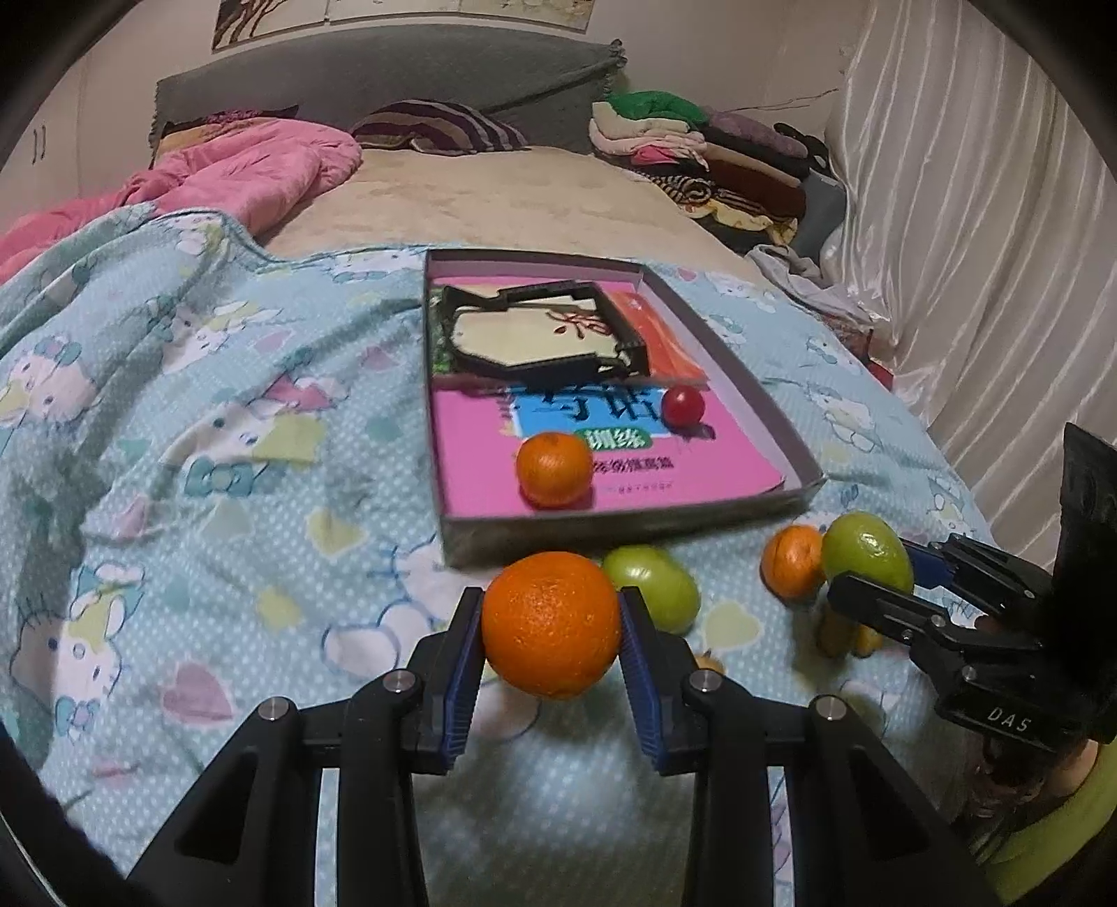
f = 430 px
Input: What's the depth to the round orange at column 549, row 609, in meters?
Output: about 0.102 m
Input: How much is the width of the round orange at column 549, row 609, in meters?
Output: about 0.036 m
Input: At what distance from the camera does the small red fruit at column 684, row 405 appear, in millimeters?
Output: about 262 mm
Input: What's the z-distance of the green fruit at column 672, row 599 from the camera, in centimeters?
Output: about 17.3 cm
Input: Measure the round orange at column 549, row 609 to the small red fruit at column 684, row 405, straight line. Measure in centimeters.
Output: about 19.9 cm
